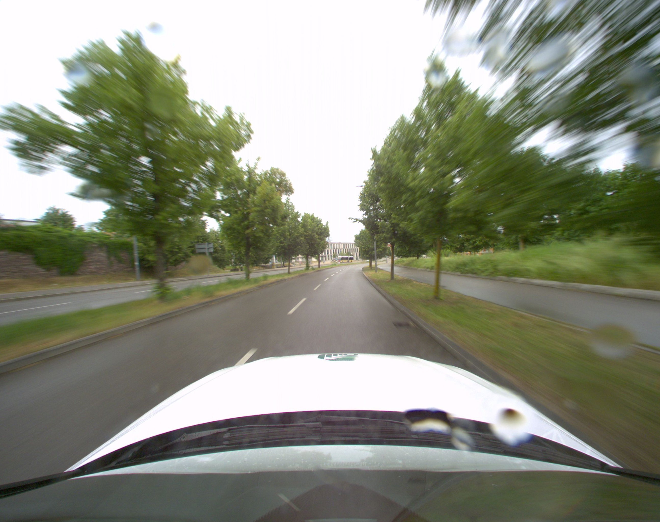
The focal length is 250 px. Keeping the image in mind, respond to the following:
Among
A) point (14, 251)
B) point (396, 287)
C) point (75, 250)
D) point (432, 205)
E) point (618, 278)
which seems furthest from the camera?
point (75, 250)

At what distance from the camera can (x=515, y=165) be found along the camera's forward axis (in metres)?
3.00

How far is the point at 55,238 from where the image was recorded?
57.2 ft

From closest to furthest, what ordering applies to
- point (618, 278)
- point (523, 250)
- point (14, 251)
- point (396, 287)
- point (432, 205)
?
point (432, 205), point (618, 278), point (396, 287), point (523, 250), point (14, 251)

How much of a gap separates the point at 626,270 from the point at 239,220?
55.7 ft

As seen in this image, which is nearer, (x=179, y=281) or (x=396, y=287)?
(x=396, y=287)

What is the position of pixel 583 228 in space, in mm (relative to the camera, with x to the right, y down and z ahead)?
(2915, -360, 2892)

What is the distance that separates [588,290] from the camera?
7.83 m

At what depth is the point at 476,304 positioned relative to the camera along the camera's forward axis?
699 centimetres

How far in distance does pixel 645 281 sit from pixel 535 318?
4560mm

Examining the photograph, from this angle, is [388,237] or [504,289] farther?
[388,237]

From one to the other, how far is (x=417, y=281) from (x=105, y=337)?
13237 millimetres

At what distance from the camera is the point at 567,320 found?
16.2 feet

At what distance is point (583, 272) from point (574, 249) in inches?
110

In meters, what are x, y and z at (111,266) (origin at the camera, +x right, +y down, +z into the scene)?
(-19.59, 0.65, 21.72)

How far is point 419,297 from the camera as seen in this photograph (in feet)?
27.5

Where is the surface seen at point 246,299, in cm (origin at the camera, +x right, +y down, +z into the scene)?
(-357, 160, 998)

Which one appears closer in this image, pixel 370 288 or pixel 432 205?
pixel 432 205

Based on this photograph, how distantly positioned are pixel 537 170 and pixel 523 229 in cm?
531

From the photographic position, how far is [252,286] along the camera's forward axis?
44.6 ft

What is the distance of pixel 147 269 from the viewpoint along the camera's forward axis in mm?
25417

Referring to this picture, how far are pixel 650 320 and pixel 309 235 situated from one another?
24701 millimetres

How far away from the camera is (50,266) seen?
56.2 feet
